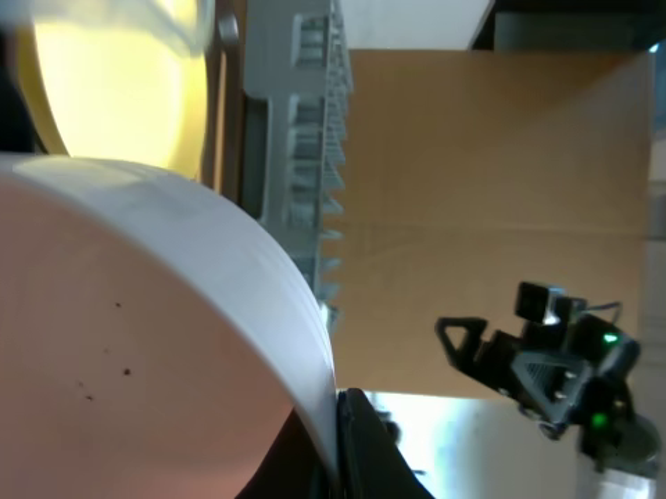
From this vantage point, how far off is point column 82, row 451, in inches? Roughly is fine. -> roughly 5 inches
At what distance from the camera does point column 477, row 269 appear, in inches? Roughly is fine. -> roughly 41 inches
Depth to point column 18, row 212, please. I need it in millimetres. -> roughly 103 millimetres
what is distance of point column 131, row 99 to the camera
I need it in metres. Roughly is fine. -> roughly 0.28 metres
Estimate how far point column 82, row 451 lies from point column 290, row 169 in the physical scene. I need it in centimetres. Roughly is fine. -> roughly 43 centimetres
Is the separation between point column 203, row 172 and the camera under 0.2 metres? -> nope
